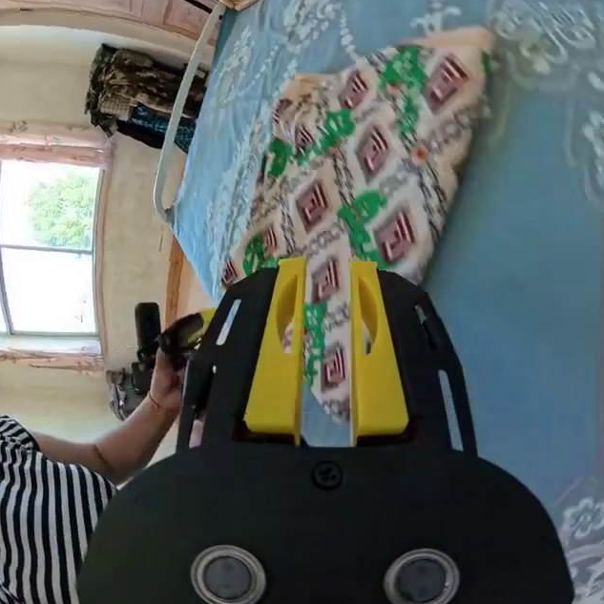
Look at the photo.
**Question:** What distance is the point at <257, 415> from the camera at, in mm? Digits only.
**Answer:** 67

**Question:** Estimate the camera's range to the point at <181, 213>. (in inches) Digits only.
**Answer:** 35.8

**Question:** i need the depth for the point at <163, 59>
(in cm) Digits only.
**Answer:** 155.5

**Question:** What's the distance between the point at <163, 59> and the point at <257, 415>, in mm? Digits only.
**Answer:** 2853

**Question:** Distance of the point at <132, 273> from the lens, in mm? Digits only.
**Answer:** 3369

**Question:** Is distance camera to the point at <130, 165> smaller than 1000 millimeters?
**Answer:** no

